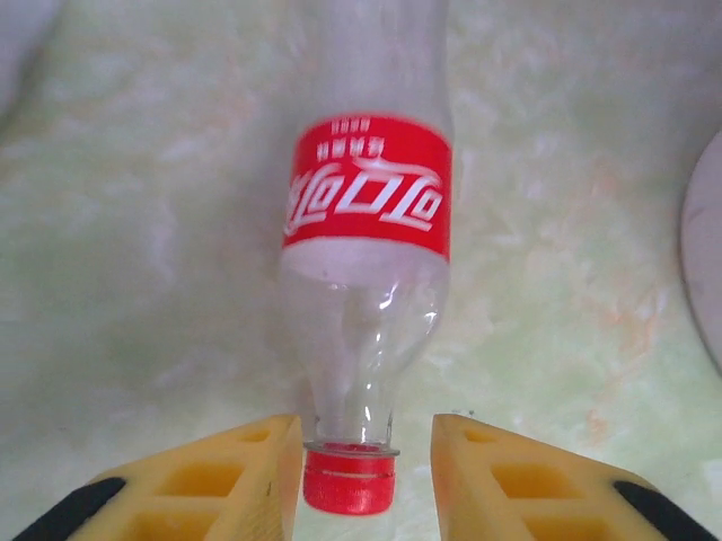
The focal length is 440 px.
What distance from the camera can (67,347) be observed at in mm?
178

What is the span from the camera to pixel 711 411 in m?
0.196

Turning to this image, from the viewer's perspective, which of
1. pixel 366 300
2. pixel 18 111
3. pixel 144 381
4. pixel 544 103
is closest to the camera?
pixel 366 300

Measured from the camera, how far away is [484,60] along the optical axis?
23.4 centimetres

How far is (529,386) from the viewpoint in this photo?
19.1 cm

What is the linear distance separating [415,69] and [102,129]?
0.155 metres

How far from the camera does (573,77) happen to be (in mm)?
237

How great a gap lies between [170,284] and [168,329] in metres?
0.019

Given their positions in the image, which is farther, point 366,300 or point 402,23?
point 402,23

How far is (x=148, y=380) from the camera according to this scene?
0.178 m

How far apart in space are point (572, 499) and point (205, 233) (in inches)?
6.83

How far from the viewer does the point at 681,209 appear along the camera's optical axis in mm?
221

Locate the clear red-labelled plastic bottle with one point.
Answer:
(367, 215)

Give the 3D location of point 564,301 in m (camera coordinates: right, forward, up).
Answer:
(0.094, 0.203, -0.014)

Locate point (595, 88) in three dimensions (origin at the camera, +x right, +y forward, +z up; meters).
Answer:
(0.126, 0.236, 0.098)

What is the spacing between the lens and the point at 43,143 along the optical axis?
20.0 cm

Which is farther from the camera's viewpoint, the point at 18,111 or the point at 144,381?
the point at 18,111

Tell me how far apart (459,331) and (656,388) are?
0.092 meters
